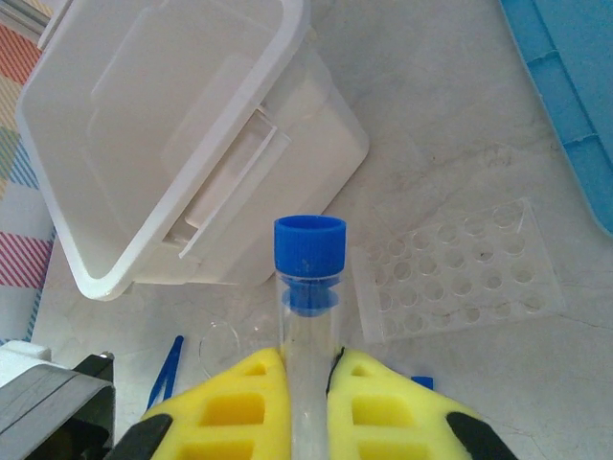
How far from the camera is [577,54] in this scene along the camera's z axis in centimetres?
27.4

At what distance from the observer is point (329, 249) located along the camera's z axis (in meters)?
0.074

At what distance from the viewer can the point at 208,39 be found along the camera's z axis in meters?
0.470

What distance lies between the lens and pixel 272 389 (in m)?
0.071

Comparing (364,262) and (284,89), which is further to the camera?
(364,262)

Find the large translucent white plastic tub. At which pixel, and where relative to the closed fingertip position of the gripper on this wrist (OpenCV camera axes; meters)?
(144, 125), offset (-0.209, -0.175, 0.399)

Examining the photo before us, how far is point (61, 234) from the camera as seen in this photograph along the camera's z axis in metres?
0.281

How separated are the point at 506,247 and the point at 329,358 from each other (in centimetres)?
21.0

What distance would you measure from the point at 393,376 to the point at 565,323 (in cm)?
23.1

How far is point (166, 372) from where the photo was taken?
425mm

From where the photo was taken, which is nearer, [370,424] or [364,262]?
[370,424]

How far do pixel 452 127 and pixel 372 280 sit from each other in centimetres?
14.6

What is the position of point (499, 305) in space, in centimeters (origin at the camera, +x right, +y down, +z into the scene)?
(13.6, 5.1, 25.8)

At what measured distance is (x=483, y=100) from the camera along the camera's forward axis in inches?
12.16

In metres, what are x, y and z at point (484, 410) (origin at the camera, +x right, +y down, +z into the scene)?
(0.126, 0.124, 0.257)

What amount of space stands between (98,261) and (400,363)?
23.9 cm

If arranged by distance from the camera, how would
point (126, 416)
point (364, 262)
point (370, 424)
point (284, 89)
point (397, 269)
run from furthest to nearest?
point (126, 416) > point (364, 262) > point (397, 269) > point (284, 89) > point (370, 424)

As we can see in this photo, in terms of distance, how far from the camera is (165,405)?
0.218 feet

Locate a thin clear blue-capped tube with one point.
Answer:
(308, 302)
